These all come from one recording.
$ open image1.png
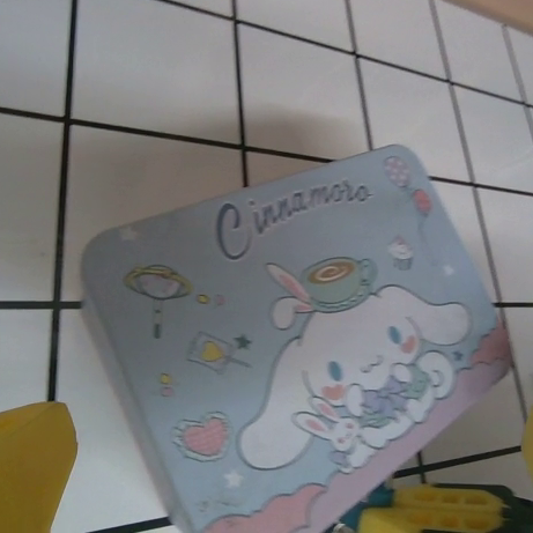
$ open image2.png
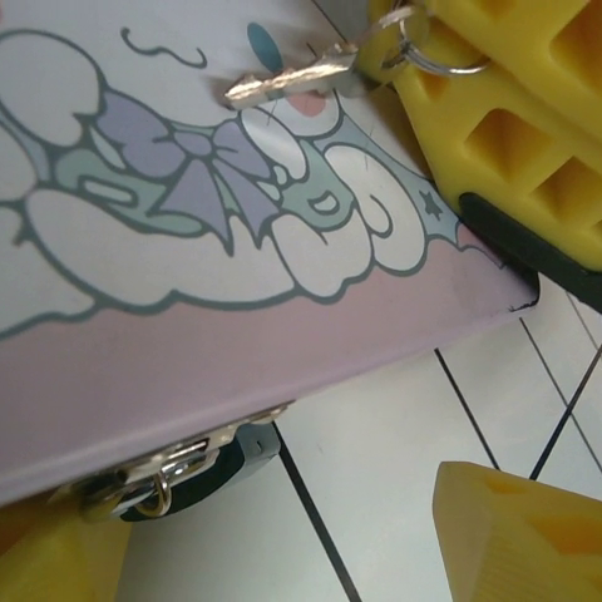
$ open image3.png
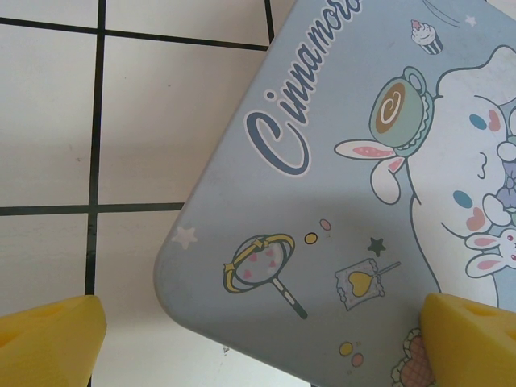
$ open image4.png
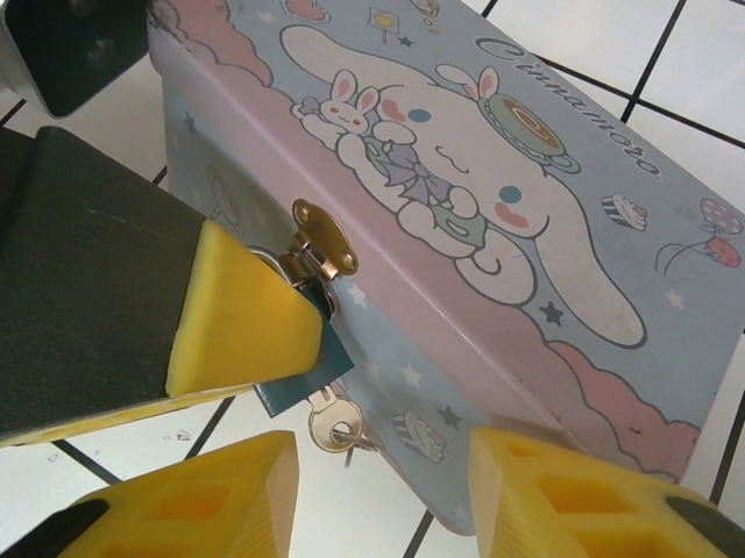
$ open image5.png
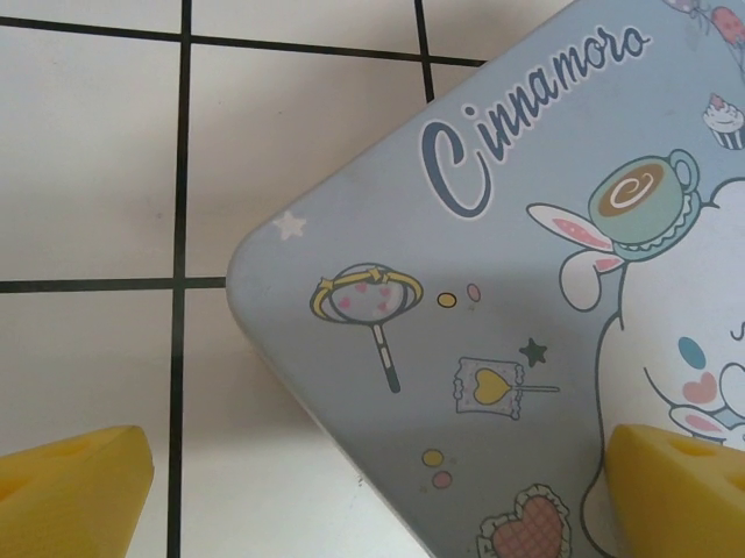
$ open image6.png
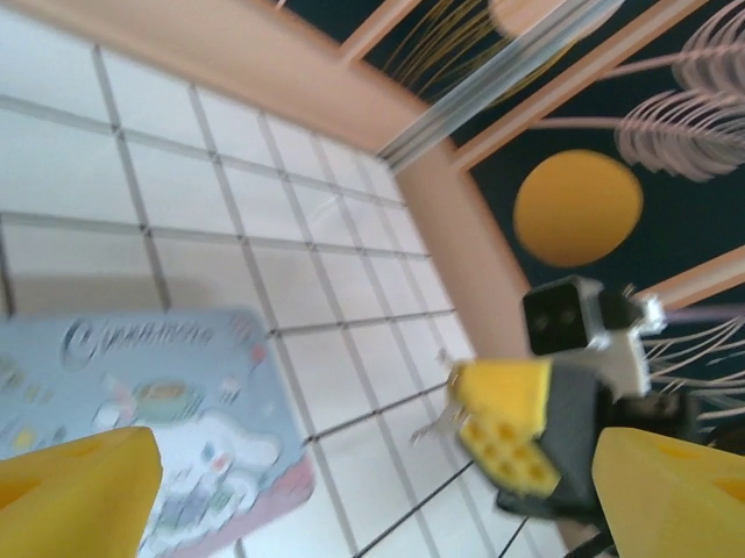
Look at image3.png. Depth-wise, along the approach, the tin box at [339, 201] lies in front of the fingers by 0.6 inches.
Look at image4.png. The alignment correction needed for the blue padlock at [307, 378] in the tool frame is 0.7 inches left and 0.0 inches up.
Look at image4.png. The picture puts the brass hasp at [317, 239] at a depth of 4.5 inches.
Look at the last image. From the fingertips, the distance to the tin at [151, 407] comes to 7.0 inches.
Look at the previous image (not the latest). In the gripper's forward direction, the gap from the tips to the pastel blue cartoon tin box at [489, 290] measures 0.6 inches.
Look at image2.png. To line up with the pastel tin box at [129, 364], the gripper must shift left.
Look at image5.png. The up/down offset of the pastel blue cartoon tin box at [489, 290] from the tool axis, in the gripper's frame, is 1.1 inches up.
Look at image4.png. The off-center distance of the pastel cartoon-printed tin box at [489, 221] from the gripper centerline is 1.0 inches right.
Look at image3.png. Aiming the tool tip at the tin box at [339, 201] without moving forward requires 0.9 inches right and 1.1 inches up.
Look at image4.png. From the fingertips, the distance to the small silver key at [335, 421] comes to 1.1 inches.
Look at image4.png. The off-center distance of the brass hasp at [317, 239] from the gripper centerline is 0.6 inches left.
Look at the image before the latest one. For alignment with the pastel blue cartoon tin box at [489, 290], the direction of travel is right.
